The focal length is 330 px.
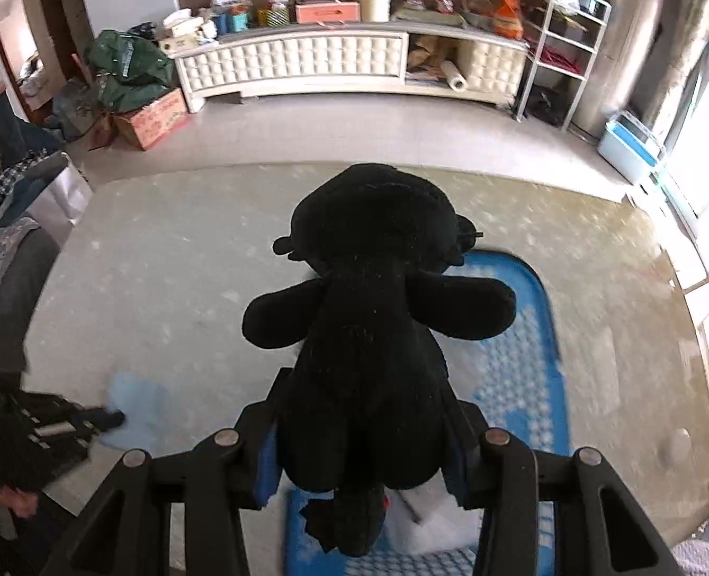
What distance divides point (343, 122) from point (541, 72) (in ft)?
3.94

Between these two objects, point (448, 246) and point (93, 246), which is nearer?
point (448, 246)

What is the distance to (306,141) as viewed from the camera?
123.0cm

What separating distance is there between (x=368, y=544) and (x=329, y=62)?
1.65m

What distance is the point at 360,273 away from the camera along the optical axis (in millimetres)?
100

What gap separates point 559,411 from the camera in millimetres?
167

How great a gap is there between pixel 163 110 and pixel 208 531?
176.1cm

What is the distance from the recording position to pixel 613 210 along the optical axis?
0.45m

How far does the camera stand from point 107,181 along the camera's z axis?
1.18 metres

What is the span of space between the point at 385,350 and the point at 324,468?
0.119 feet

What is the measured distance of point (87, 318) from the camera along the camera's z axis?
1.144 feet

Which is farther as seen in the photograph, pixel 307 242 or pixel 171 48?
pixel 171 48

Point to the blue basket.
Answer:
[529, 408]

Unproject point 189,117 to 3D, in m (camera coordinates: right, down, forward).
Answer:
(-0.894, -0.922, 1.411)

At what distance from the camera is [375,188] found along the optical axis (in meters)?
0.10

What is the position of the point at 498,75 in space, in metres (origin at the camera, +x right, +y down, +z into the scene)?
(0.710, -1.064, 1.246)

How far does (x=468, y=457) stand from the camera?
0.07 metres

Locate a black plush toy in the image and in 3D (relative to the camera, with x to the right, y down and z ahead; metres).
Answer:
(376, 344), at (0.006, 0.015, 0.087)

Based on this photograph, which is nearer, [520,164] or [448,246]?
[448,246]
